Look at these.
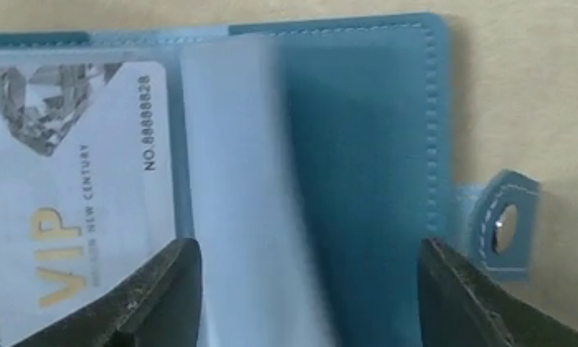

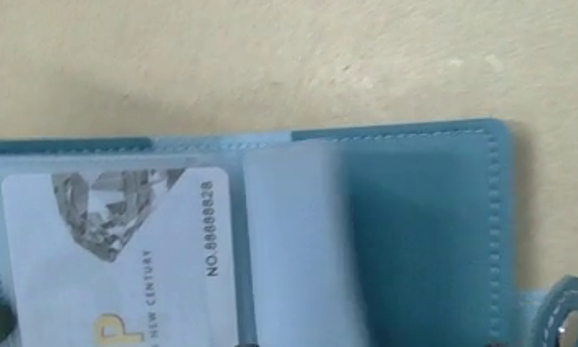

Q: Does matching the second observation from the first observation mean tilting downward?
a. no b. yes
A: a
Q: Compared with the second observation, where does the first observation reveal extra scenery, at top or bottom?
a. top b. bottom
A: b
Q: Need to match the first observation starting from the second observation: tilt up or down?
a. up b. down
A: b
